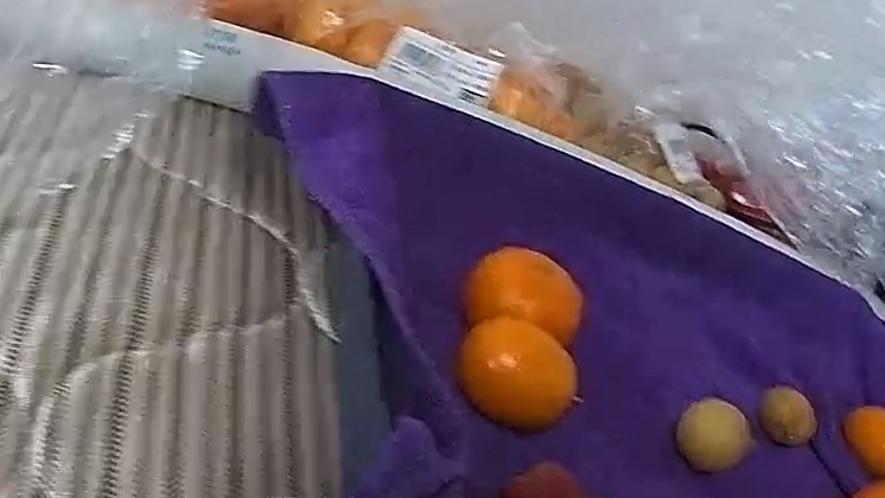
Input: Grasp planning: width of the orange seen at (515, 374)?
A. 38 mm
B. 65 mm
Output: A
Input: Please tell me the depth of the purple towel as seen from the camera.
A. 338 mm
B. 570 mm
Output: A
